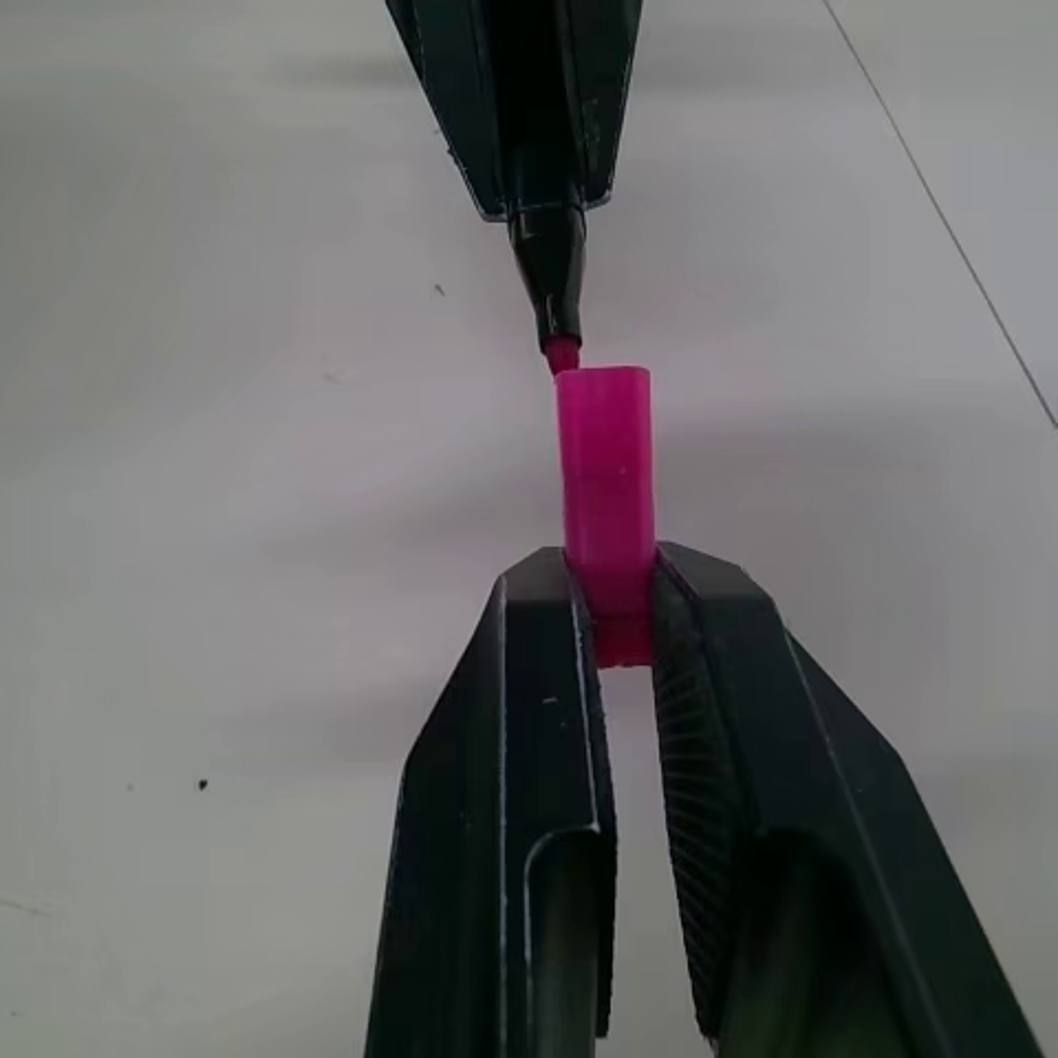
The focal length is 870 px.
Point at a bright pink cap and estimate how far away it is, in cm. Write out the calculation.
Pixel: (602, 468)
Opposite edges: (601, 367), (619, 664)
Span in the image = √((619 − 601)² + (664 − 367)²) = 298 px
True span ≈ 3.2 cm
Distance from the camera = focal length × true span / span in the image = 870 × 3.2 / 298 = 9.3 cm
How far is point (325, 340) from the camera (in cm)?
20.9
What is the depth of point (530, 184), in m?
0.114
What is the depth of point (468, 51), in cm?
11.0
